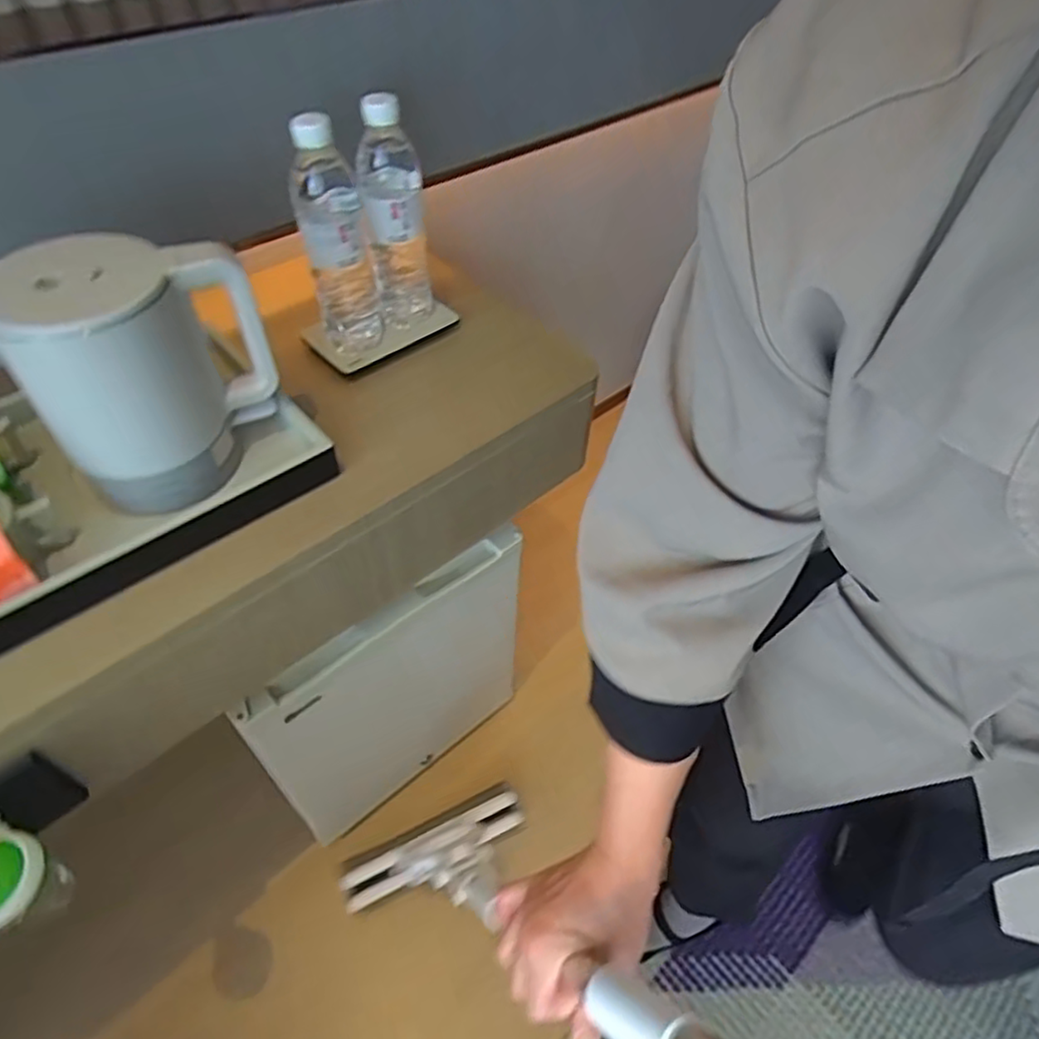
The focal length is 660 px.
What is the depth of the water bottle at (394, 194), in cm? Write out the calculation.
Endpoints: (374, 92), (412, 323)
Actual size ≈ 24.8 cm
Size in pixels = sqrt((412 - 374)^2 + (323 - 92)^2) = 234 px
Depth = focal length * actual size / size in pixels = 660 * 24.8 / 234 = 69.9 cm
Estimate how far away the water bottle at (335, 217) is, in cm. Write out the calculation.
Endpoints: (301, 112), (365, 351)
Actual size ≈ 24.8 cm
Size in pixels = sqrt((365 - 301)^2 + (351 - 112)^2) = 247 px
Depth = focal length * actual size / size in pixels = 660 * 24.8 / 247 = 66.3 cm
